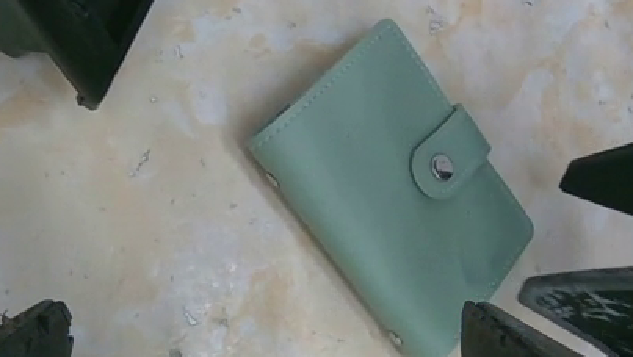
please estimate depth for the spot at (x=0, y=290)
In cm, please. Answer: 18.3
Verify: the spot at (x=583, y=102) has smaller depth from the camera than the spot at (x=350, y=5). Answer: No.
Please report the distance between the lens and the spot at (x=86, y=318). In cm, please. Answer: 19.4
